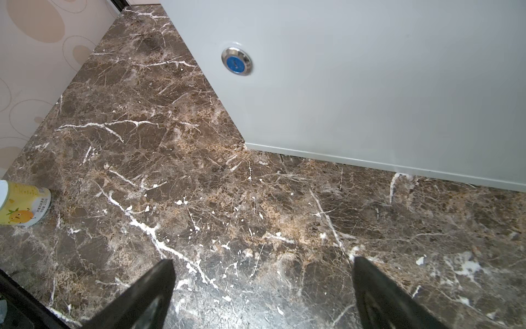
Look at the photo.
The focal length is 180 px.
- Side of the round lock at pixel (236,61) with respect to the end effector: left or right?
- The side of the gripper that the round lock at pixel (236,61) is on is the left.
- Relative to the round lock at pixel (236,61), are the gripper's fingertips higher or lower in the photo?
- In the photo, the gripper's fingertips appear lower than the round lock at pixel (236,61).
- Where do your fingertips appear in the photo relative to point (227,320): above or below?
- The fingertips appear above point (227,320) in the photo.
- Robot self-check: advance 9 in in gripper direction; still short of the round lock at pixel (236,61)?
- No.
